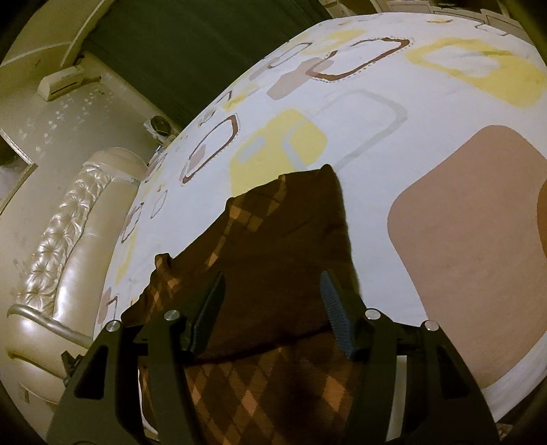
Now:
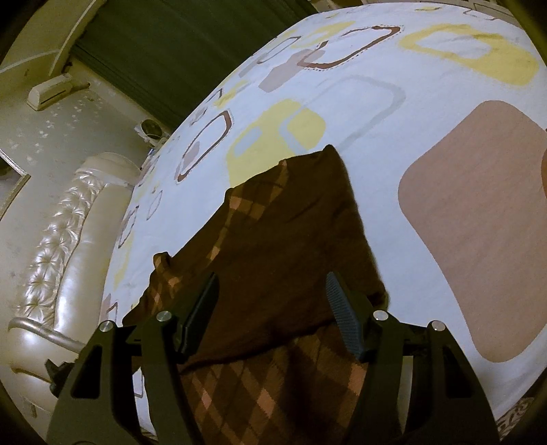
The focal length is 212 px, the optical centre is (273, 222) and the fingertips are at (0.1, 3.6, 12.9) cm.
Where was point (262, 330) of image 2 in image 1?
[253, 333]
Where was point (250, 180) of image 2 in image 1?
[251, 191]
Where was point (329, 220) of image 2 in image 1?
[320, 238]
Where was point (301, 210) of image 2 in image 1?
[295, 227]
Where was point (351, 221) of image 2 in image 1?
[340, 243]
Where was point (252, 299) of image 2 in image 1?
[244, 306]
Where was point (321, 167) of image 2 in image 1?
[318, 185]
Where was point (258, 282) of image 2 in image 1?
[250, 290]
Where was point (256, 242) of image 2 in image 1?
[251, 253]
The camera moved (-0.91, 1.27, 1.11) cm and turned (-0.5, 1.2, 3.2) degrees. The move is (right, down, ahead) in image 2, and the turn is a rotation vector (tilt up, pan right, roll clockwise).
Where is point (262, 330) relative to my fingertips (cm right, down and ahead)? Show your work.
Match in image 1: (253, 333)
Lens distortion: too large to triangulate
Estimated depth ≈ 15.9 cm
Right of the camera ≈ -0.9 cm
Down from the camera ≈ 9.0 cm
Offset = (right, down, depth) − fingertips = (-0.9, 9.0, 15.9) − (0.1, 3.6, 12.9) = (-1.0, 5.4, 3.0) cm
If I closed now, would that point be between the fingertips? no
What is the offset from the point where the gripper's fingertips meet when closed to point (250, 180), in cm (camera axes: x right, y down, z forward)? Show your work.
Match in image 1: (251, 191)
Lens distortion: too large to triangulate
Estimated depth ≈ 28.1 cm
Right of the camera = (x − centre x) × depth / focal length = (250 − 273) × 28.1 / 212 = -3.0 cm
Down from the camera = (y − centre y) × depth / focal length = (180 − 222) × 28.1 / 212 = -5.6 cm
Offset = (right, down, depth) − fingertips = (-3.0, -5.6, 28.1) − (0.1, 3.6, 12.9) = (-3.1, -9.2, 15.2) cm
If I closed now, would that point be between the fingertips? no
